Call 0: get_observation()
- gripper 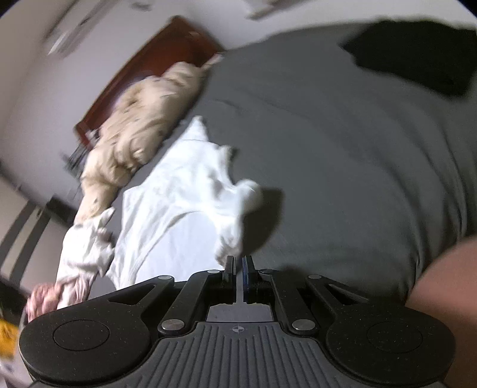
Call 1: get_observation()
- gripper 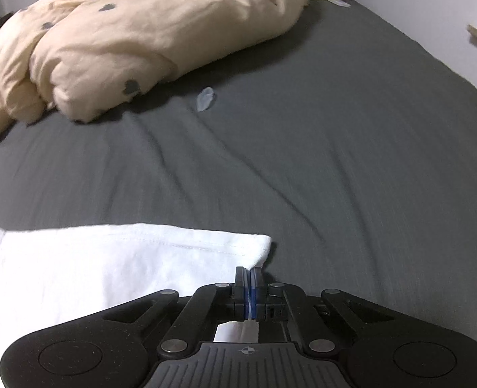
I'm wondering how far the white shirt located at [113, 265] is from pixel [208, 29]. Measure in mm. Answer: 297
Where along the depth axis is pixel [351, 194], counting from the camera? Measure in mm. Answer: 203
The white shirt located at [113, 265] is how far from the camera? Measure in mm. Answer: 170
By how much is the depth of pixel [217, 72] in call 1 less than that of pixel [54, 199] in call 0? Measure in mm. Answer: 1638
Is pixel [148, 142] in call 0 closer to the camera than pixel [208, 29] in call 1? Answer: no
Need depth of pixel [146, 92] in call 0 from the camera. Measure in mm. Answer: 932
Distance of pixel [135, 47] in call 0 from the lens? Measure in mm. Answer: 1503
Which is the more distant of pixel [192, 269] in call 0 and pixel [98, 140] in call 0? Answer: pixel [98, 140] in call 0
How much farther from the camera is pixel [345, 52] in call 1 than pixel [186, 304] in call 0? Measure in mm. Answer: 338
